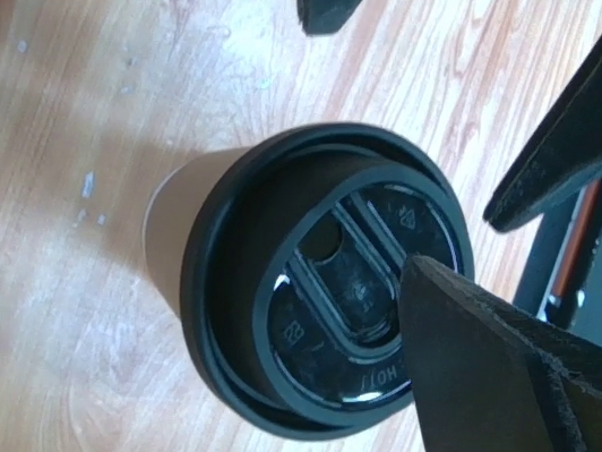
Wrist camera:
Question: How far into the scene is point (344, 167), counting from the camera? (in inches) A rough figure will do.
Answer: 7 inches

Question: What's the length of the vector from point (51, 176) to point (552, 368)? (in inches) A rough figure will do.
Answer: 8 inches

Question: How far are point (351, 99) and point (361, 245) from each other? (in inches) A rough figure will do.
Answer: 5 inches

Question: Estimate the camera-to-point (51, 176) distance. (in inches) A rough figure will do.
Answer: 10 inches

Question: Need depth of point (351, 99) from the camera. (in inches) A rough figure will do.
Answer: 12 inches

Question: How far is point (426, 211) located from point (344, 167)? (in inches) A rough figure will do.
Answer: 1 inch

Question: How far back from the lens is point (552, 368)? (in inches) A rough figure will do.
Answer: 4 inches

